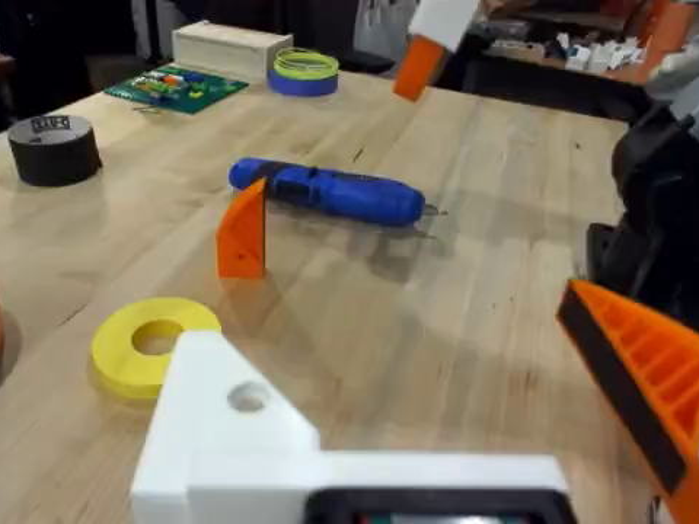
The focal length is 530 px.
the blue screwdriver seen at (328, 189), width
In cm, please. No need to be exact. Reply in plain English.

The blue screwdriver seen at (328, 189) is approximately 4 cm in width.

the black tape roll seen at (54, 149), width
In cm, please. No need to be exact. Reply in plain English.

The black tape roll seen at (54, 149) is approximately 8 cm in width.

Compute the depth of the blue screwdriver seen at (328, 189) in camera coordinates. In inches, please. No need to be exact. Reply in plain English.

The blue screwdriver seen at (328, 189) is at a depth of 21 in.

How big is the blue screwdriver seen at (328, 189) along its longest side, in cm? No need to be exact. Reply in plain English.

Lengthwise, the blue screwdriver seen at (328, 189) comes in at around 21 cm.

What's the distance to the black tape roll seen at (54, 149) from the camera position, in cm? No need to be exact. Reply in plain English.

From the lens, the black tape roll seen at (54, 149) is about 55 cm away.

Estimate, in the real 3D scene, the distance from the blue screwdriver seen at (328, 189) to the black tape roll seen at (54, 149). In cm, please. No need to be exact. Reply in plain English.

The blue screwdriver seen at (328, 189) and the black tape roll seen at (54, 149) sit about 29 cm from each other.

